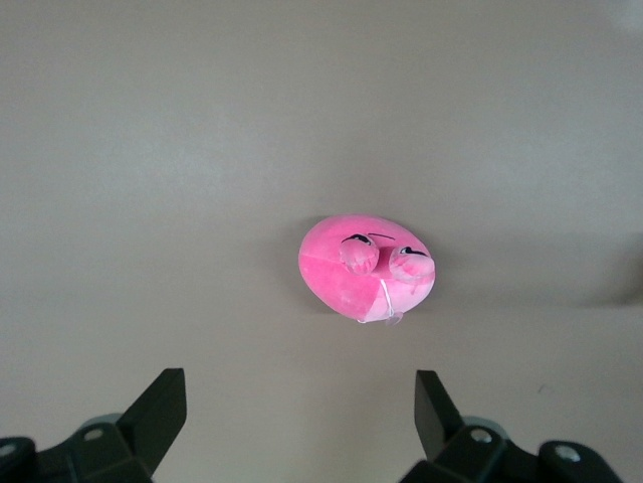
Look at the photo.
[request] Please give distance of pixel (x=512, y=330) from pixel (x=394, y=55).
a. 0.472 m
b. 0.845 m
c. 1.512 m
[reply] a
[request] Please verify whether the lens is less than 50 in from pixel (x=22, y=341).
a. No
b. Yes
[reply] b
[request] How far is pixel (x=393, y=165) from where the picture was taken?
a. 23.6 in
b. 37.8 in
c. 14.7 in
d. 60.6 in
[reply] a
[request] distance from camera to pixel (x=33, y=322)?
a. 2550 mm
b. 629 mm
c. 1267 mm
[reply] b
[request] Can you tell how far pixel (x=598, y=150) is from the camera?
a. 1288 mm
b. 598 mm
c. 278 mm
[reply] b
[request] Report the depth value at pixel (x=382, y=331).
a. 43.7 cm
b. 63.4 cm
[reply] b
